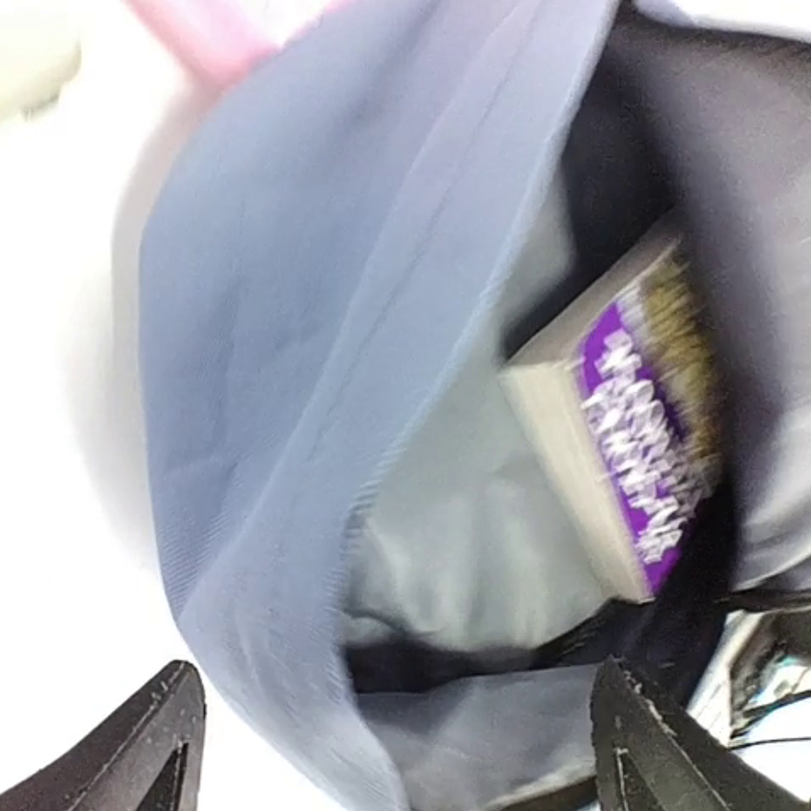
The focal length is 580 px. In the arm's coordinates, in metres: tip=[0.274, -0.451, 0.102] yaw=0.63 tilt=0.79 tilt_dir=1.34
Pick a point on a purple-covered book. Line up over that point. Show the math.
Purple-covered book: pixel (642, 450)
Going straight down, the gripper lands at: (229, 575)
Error right in the image ≈ 0.156 m
Error up in the image ≈ 0.034 m
Image right, in the arm's axes = (cos(yaw), sin(yaw)) = (cos(0.63), sin(0.63)) = (0.808, 0.589)
Image up, in the arm's axes = (-sin(yaw), cos(yaw)) = (-0.589, 0.808)
Move = error right × image right + error up × image up = 0.156 × (0.808, 0.589) + 0.034 × (-0.589, 0.808) = (0.106, 0.119) m
Target = tip + move = (0.274, -0.451) + (0.106, 0.119) = (0.380, -0.332) m
Length of the move = √(0.106² + 0.119²) = 0.159 m
Lined up already (within 0.02 m)? 0.159 ≥ 0.02, so no
